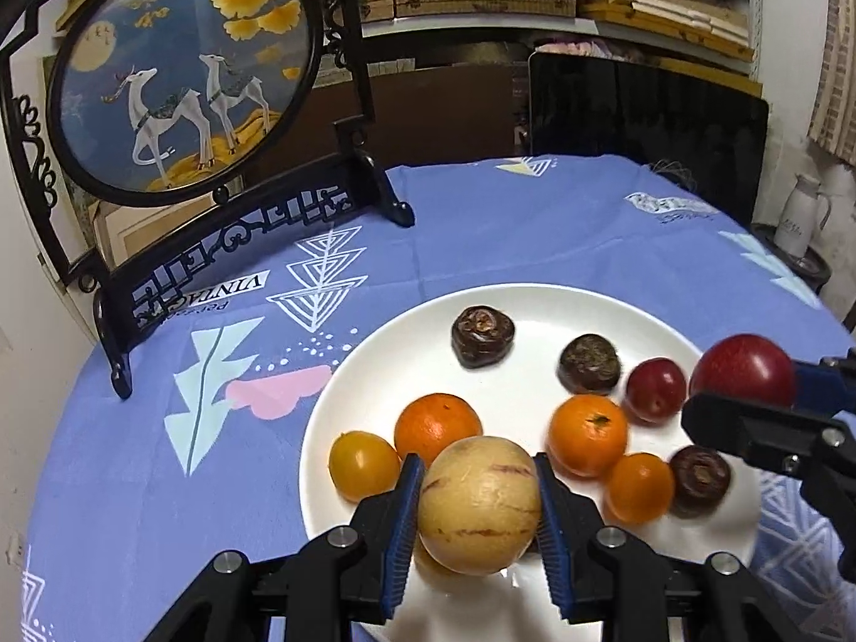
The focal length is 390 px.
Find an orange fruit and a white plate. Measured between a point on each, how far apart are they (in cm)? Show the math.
Orange fruit: at (586, 437), depth ≈ 18.4 cm
White plate: at (496, 635), depth ≈ 14.7 cm
Offset in the image plane ≈ 10.0 cm
Depth offset = 18.4 − 14.7 = 3.7 cm
Straight-line distance = √(offset in the image plane² + depth offset²) = √(10.0² + 3.7²) = 10.7 cm
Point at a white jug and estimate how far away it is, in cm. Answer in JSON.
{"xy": [792, 222], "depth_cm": 91.0}
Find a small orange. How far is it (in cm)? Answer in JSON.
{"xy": [642, 482], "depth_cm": 16.7}
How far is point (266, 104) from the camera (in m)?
0.286
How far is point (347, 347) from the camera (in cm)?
29.0
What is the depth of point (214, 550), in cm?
17.8
